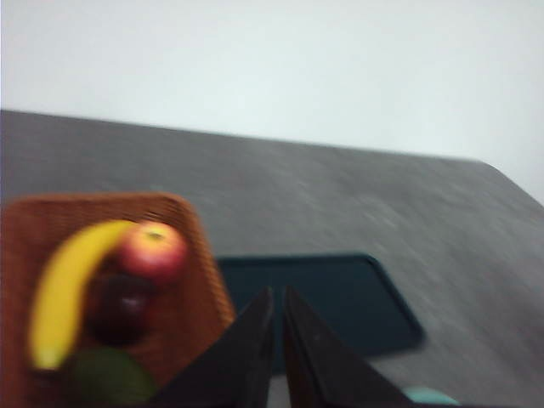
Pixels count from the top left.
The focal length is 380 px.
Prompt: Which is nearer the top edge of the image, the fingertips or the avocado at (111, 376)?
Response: The fingertips

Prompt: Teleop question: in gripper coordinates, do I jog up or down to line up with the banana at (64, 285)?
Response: Down

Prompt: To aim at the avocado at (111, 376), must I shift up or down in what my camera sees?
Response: Down

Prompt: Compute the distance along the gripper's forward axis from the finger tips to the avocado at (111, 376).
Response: 12.2 cm

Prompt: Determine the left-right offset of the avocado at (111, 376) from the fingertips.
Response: 12.6 cm left

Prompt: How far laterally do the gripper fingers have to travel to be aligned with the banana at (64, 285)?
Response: 19.4 cm left

